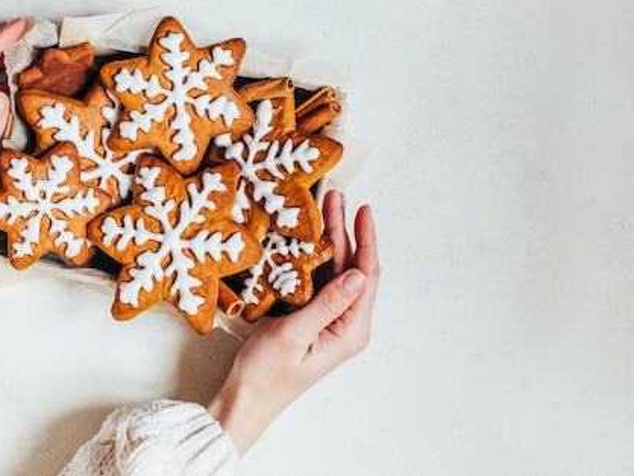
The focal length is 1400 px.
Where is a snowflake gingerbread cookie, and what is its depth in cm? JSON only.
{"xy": [175, 241], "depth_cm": 82.5}
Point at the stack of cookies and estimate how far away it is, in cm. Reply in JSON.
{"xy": [169, 178], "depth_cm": 83.0}
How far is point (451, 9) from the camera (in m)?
0.905
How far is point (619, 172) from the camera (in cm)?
91.8
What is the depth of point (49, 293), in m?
0.913
